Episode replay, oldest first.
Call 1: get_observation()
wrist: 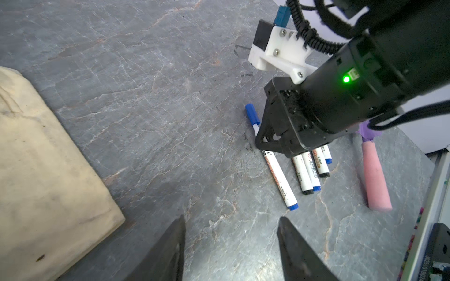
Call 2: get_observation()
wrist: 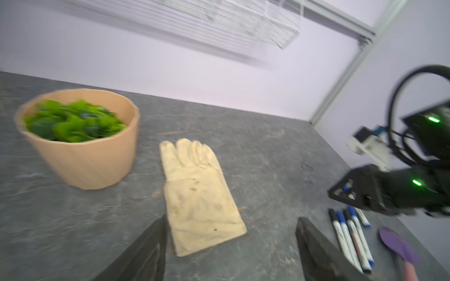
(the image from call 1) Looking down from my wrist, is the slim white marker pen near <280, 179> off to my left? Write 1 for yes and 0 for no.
0
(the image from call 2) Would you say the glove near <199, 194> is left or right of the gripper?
left
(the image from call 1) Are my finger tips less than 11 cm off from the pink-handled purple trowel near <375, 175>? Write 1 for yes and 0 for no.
0
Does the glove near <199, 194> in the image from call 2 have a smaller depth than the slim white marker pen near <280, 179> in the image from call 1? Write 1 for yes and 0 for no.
0
